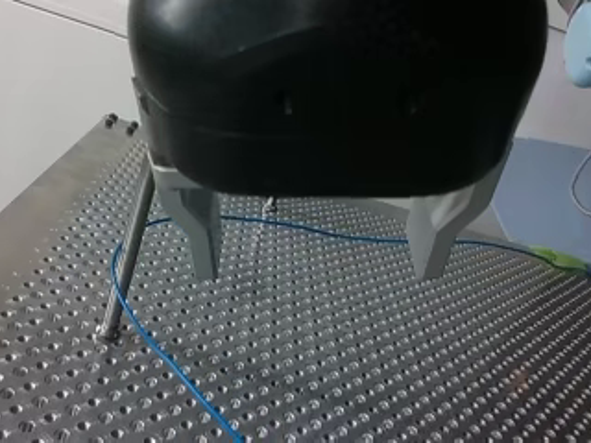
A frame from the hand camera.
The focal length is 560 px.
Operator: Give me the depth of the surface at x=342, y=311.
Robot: 21.8 inches
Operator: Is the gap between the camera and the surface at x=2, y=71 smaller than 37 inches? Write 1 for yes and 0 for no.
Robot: 0
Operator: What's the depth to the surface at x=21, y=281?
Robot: 16.8 inches
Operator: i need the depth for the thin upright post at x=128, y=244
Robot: 14.7 inches
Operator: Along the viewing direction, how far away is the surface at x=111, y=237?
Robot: 20.8 inches
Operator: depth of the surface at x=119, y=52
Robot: 47.7 inches
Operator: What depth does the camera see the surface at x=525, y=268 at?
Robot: 33.1 inches
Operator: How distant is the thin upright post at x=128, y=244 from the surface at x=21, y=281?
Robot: 4.6 inches
